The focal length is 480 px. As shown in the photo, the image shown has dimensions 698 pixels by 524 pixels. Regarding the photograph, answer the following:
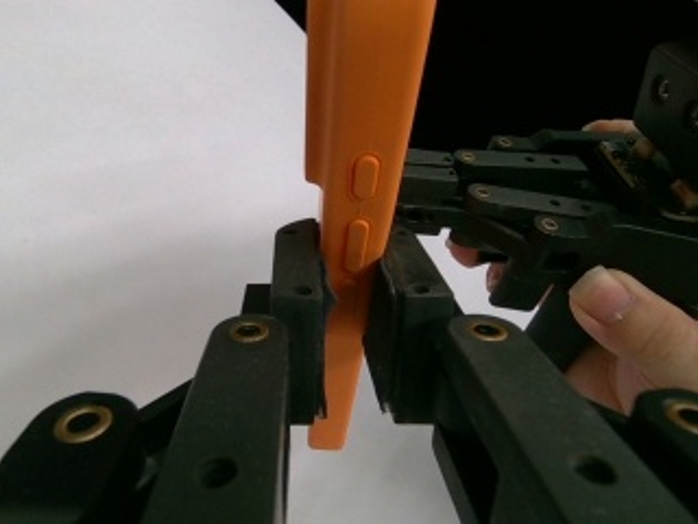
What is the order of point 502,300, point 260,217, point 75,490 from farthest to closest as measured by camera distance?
point 260,217, point 502,300, point 75,490

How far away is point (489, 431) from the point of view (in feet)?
0.201

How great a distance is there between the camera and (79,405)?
5.8 cm

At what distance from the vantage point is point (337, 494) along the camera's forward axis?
0.226 metres

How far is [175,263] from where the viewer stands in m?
0.245

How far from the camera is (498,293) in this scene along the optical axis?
172mm

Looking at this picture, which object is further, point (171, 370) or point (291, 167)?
point (291, 167)

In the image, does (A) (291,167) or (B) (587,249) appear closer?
(B) (587,249)

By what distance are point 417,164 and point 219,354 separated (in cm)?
11.7

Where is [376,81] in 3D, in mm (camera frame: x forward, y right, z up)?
(73, 4, 28)

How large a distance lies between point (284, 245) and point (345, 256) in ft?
0.047

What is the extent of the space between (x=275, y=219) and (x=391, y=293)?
240mm

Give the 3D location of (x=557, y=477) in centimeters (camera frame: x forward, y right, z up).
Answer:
(4.9, 2.1, -2.2)

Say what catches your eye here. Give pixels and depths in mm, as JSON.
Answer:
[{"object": "orange phone case", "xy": [367, 132], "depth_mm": 78}]

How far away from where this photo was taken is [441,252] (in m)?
0.421

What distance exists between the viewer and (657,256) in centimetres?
15.0

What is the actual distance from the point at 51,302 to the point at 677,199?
23.7cm

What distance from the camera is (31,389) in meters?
0.170
